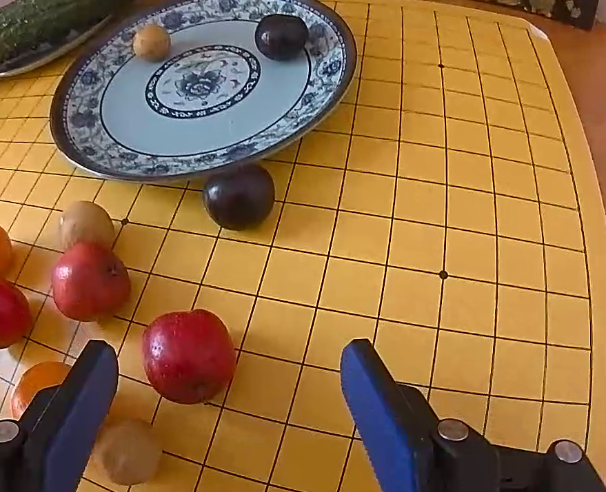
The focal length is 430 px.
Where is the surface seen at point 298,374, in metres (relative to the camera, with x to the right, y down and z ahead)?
(-0.001, 0.046, 0.147)

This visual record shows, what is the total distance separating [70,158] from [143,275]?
7.3 centimetres

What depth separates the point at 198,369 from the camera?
0.405 ft

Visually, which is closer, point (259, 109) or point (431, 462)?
point (431, 462)

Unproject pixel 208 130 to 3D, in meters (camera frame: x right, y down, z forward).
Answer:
(-0.046, -0.058, 0.202)

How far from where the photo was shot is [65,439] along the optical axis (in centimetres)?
7.0

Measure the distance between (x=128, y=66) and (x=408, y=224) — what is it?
19.7 cm

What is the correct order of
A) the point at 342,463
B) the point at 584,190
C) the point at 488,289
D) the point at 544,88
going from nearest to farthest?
1. the point at 342,463
2. the point at 488,289
3. the point at 584,190
4. the point at 544,88

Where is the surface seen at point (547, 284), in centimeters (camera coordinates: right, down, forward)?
(10.4, 1.7, 15.7)

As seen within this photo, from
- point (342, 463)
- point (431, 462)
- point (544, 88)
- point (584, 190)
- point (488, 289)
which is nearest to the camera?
point (431, 462)

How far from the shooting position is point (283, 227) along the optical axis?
0.583 feet

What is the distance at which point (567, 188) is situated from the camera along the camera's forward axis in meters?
0.180

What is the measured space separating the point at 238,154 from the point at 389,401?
0.435ft

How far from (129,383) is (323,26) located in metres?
0.215

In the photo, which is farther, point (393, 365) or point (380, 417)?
point (393, 365)

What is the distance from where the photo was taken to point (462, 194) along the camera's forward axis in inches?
7.14

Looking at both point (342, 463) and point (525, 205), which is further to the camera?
point (525, 205)

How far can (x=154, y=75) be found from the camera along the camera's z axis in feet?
0.756

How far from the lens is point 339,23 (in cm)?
21.8

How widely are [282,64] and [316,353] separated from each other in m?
0.161

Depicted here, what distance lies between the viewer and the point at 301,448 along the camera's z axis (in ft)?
0.439

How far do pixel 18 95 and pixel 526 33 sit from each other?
1.235 feet

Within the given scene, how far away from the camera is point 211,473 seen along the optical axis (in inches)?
5.10
